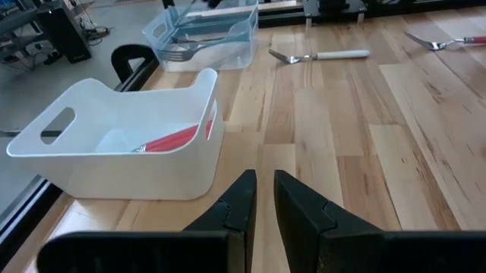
Operator: Project the fingertip-to-white bin at column 88, row 163 vector onto the approach axis: how long is it?
Robot: 10.4 centimetres
Operator: Looking at the image, is the white bin at column 88, row 163 situated on the gripper's left or right?
Robot: Left
